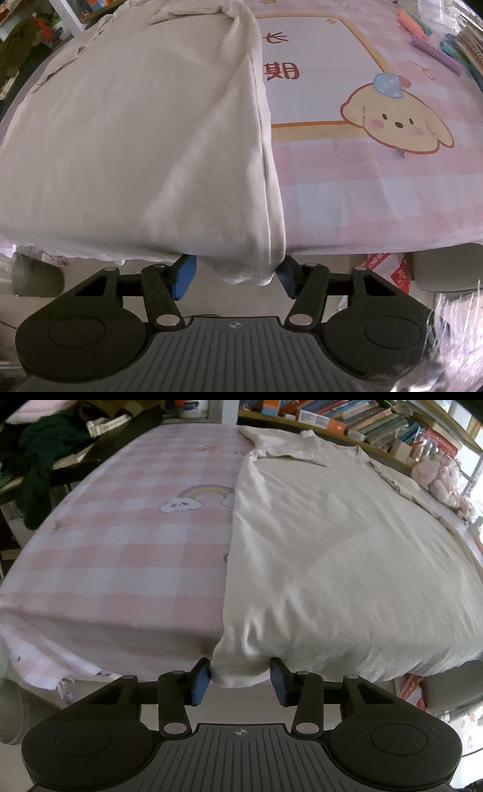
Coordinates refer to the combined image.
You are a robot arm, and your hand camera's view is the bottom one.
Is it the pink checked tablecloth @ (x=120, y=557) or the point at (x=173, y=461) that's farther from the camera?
the point at (x=173, y=461)

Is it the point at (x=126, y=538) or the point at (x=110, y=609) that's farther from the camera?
the point at (x=126, y=538)

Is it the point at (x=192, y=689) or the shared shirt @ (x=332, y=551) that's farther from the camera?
the shared shirt @ (x=332, y=551)

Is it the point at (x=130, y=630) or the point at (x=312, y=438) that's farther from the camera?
the point at (x=312, y=438)

